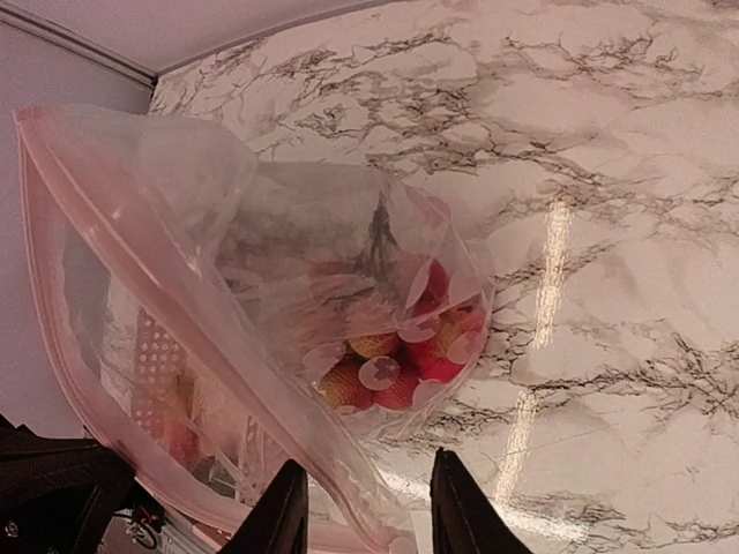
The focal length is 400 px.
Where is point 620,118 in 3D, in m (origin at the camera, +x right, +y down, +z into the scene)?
(0.223, -0.133, 0.273)

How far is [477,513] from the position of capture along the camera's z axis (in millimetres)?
63

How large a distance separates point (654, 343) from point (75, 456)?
1.166 feet

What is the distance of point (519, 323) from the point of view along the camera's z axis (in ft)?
0.99

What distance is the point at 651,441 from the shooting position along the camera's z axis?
23.5 centimetres

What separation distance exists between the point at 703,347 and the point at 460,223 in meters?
0.23

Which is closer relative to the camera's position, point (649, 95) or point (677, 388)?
point (677, 388)

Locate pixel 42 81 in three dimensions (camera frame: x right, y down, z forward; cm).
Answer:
(-58.4, -35.4, 50.9)

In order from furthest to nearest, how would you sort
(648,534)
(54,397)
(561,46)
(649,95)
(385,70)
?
(54,397) > (385,70) > (561,46) > (649,95) > (648,534)

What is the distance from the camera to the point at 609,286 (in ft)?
0.89

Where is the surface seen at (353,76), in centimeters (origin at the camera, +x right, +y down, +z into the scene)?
(-0.7, -22.2, 41.2)

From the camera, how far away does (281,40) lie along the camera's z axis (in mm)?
483

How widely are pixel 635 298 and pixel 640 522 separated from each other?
189mm

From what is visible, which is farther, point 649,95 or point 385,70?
point 385,70

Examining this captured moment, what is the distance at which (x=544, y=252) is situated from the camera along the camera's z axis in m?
0.30

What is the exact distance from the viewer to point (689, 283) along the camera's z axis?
0.775ft

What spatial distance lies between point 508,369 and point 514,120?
21.6 centimetres

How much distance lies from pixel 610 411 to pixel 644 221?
0.501 feet

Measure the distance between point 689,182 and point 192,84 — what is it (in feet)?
2.26

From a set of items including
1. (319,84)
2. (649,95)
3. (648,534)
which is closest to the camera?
(648,534)

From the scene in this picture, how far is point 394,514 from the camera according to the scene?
32.6 cm

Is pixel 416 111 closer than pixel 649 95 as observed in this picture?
No

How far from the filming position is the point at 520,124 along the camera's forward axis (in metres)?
0.32
